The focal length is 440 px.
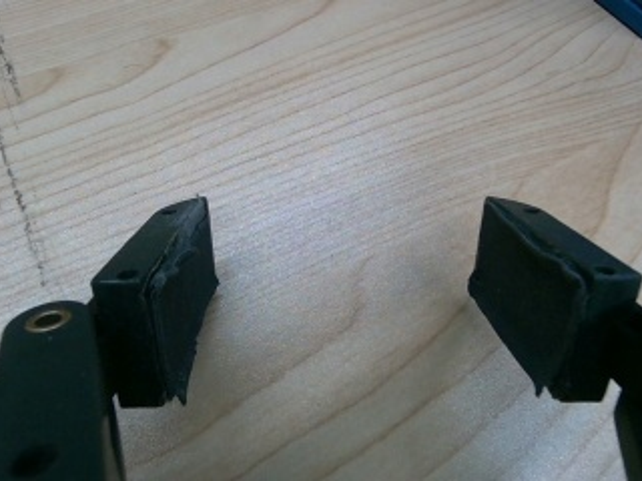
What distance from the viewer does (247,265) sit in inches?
4.22

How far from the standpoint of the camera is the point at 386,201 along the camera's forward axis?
120 mm

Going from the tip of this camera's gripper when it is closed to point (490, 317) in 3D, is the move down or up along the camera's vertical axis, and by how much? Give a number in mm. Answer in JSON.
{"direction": "down", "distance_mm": 22}

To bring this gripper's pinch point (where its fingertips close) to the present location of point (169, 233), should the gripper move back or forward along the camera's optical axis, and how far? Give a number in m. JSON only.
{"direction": "back", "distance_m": 0.030}

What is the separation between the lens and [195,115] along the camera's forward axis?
127mm

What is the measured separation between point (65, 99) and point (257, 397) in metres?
0.102

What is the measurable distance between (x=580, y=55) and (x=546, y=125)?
0.042 meters

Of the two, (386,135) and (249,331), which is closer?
(249,331)

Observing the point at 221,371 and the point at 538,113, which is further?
the point at 538,113

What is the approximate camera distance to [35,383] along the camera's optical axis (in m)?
0.053

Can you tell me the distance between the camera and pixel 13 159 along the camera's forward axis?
11.4 centimetres

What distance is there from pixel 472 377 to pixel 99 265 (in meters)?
0.091

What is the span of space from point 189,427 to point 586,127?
0.480 feet

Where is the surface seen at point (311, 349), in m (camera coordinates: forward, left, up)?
(0.099, 0.002, -0.025)

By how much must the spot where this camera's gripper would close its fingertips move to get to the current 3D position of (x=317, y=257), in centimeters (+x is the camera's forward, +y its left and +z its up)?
(0.2, 0.5, -0.9)

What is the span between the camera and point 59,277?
0.101 metres

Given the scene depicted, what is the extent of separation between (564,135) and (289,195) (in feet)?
0.300

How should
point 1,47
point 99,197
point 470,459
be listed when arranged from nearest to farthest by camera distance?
point 470,459, point 99,197, point 1,47

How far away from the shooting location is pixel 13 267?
101 mm

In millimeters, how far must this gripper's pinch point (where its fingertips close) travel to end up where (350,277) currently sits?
14

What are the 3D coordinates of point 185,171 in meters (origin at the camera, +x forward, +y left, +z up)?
(0.118, 0.037, 0.019)

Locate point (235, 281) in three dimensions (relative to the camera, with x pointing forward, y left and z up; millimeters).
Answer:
(105, 21, -10)

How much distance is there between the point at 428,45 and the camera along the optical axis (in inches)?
6.01

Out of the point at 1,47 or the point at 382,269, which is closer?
the point at 382,269

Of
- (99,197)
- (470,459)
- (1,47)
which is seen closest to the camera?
(470,459)

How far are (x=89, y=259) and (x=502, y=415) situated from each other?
102 millimetres

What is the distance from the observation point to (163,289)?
0.067 meters
